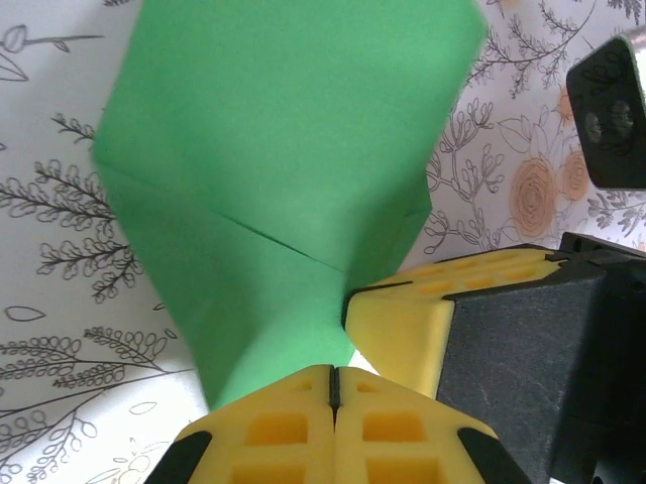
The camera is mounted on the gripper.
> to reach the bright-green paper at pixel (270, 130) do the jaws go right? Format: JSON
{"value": false}
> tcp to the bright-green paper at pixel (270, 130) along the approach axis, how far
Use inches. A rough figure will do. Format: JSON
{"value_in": 2}
